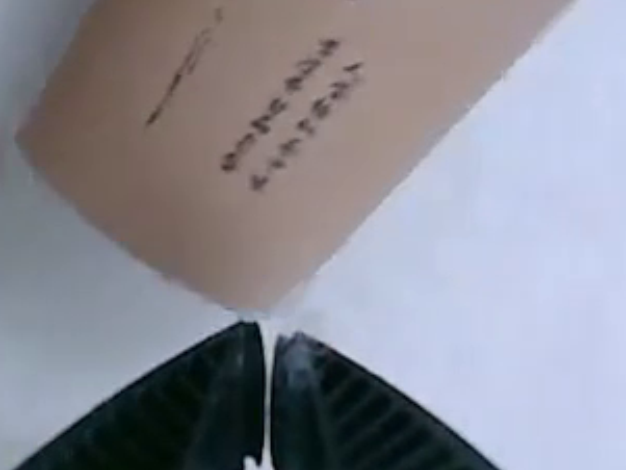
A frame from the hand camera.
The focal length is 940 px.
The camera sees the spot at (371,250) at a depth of 19.2 centimetres.
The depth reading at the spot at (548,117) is 19.5 centimetres.
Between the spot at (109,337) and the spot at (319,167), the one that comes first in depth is the spot at (319,167).
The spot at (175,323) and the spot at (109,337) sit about 1.3 centimetres from each other.
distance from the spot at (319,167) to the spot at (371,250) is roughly 5.7 centimetres
